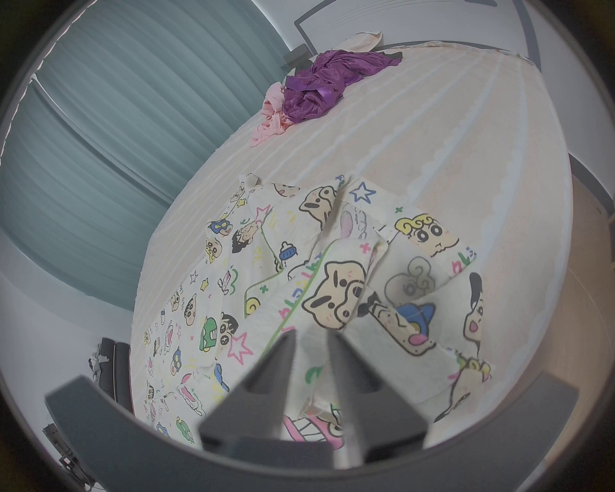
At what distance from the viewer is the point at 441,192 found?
122mm

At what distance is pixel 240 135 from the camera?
71.7 cm

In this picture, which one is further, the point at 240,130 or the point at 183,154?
the point at 183,154

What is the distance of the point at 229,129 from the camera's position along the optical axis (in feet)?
3.845

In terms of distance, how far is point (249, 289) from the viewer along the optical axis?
0.511 feet

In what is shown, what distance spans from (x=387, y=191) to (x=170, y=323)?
0.431 metres

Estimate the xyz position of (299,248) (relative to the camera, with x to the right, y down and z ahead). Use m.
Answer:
(-0.007, 0.001, 0.158)

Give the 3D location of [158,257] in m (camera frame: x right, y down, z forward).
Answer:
(-0.631, 0.046, 0.552)

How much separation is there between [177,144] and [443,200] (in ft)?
5.492

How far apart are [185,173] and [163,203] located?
1.140 ft

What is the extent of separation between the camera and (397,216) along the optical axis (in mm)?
133

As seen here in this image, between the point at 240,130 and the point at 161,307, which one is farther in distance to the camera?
the point at 240,130

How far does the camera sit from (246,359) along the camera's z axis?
3.80 inches

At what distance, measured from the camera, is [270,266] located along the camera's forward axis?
0.176 meters

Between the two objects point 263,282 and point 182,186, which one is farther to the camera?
point 182,186

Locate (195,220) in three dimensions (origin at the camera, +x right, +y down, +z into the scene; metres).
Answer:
(-0.331, -0.076, 0.430)

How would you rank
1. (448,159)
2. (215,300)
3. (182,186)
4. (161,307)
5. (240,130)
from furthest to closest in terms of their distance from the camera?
(182,186)
(240,130)
(161,307)
(215,300)
(448,159)

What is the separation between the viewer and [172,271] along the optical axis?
0.367 meters

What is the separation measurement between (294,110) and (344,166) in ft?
0.974

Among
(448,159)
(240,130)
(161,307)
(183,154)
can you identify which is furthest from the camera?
(183,154)

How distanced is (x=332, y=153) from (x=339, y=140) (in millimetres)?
36

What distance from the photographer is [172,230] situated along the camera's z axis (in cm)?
58.0

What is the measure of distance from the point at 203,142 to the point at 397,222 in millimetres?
1613
